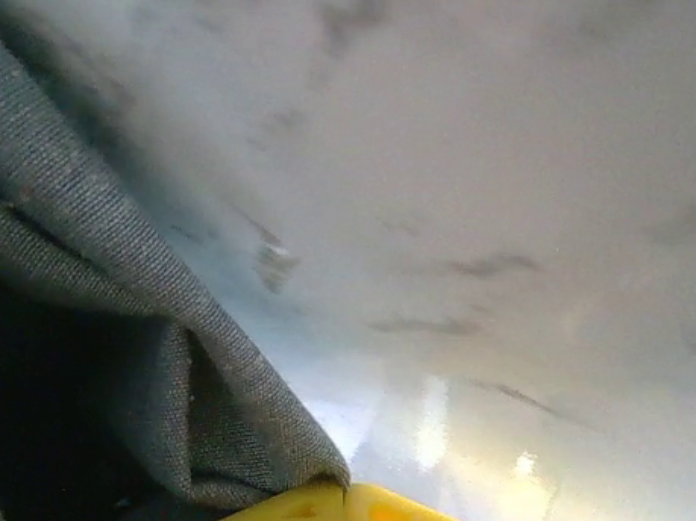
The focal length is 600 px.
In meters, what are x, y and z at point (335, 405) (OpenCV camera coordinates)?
(-0.002, 0.026, 0.105)

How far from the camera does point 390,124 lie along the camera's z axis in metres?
0.04

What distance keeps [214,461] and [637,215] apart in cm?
6.8

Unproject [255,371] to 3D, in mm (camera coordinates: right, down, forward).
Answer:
(-12, 15, 78)

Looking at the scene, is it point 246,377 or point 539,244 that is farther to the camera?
point 246,377

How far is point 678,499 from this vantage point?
62 mm

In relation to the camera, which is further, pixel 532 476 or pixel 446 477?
pixel 446 477

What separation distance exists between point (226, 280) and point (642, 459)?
0.195 feet

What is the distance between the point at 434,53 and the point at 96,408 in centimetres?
7.9

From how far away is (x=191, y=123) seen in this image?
0.06m

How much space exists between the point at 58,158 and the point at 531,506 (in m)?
0.08

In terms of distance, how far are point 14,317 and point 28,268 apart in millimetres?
17

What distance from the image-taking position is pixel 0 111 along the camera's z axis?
0.07m

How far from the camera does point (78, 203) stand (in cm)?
6.8

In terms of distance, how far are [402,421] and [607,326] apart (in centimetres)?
5.0

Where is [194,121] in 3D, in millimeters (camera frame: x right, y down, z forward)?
(-16, -14, 61)

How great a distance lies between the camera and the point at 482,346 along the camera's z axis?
61mm

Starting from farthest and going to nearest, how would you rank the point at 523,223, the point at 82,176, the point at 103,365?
1. the point at 103,365
2. the point at 82,176
3. the point at 523,223

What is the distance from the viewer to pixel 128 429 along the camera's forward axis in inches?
3.40

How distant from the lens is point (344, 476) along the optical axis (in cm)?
8.7

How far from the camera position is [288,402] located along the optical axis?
0.265 ft

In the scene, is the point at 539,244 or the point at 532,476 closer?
the point at 539,244

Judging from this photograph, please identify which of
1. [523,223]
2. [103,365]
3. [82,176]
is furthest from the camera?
[103,365]
